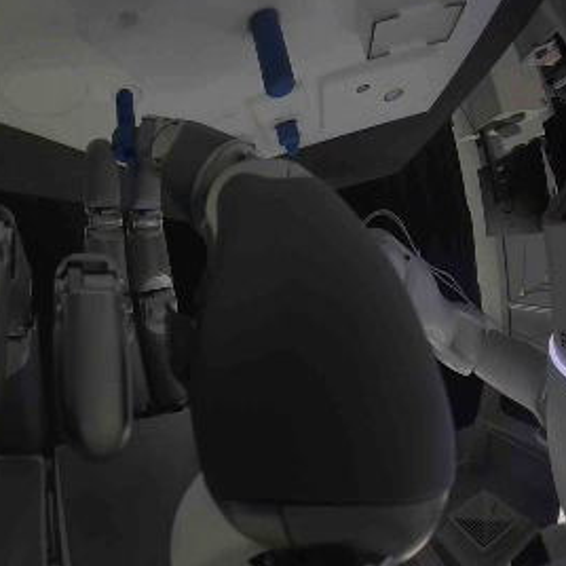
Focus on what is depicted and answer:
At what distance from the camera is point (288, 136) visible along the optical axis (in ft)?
0.893

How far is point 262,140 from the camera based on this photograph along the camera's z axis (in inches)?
11.94

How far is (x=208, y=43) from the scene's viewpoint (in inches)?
5.18

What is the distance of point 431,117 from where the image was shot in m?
0.391

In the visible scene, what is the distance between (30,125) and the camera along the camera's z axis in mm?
138

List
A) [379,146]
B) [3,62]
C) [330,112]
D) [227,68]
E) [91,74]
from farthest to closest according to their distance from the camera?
[379,146]
[330,112]
[227,68]
[91,74]
[3,62]

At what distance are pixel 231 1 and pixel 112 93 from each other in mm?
104

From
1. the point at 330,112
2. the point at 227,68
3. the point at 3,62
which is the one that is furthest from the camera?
the point at 330,112

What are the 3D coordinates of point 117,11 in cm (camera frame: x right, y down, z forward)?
(-6.7, -9.7, 8.6)

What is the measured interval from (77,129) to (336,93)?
23.3 cm

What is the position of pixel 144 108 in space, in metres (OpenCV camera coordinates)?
(-0.100, -0.106, 0.179)

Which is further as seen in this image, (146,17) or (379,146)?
(379,146)

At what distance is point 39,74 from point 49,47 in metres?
0.023

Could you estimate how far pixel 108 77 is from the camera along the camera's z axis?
13.4cm

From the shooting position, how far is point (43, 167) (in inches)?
8.02

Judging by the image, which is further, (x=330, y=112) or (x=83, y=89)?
(x=330, y=112)

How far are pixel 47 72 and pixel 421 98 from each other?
14.65 inches

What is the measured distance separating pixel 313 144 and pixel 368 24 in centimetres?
24.3

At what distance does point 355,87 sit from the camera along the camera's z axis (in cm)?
24.0

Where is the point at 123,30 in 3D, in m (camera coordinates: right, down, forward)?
(-0.071, -0.098, 0.098)

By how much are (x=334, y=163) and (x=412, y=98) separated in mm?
226

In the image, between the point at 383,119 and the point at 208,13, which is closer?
the point at 208,13

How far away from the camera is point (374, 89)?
0.251 meters
